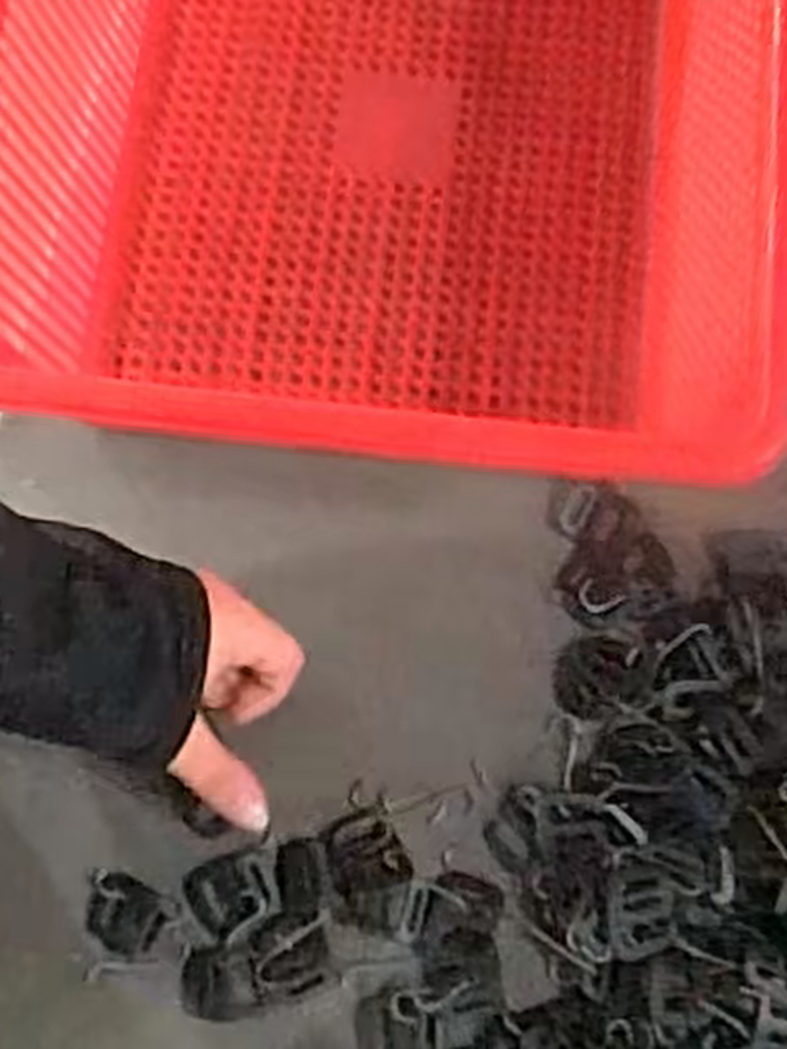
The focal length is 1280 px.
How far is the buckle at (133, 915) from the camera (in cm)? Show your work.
Endpoints: (127, 873), (127, 960)
Physical size ≈ 3.4 cm
Apparent size = 960 - 873 = 87 px
Distance from the camera = focal length · physical size / apparent size = 1280 · 3.4 / 87 = 50.0 cm
